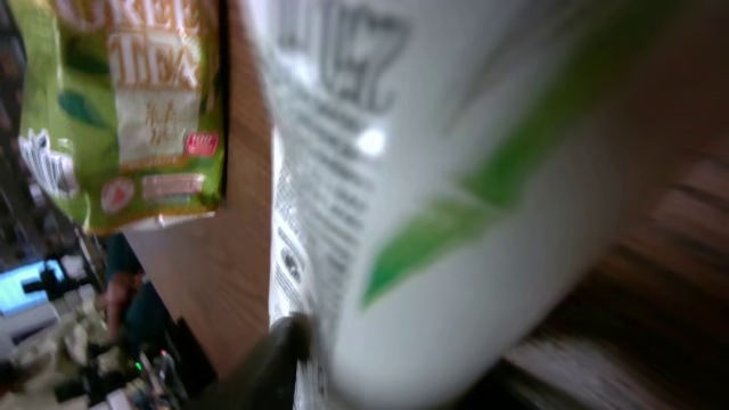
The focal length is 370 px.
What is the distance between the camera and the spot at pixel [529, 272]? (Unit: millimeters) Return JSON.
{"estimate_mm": 61}
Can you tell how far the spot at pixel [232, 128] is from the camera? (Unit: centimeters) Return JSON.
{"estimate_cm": 14.9}
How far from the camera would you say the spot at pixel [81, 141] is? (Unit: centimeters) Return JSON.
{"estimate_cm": 11.9}
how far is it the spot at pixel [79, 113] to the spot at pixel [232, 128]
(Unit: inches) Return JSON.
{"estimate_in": 2.0}
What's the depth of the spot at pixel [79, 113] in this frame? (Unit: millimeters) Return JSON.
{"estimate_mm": 114}
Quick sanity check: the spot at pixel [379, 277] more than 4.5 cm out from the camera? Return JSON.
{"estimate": true}
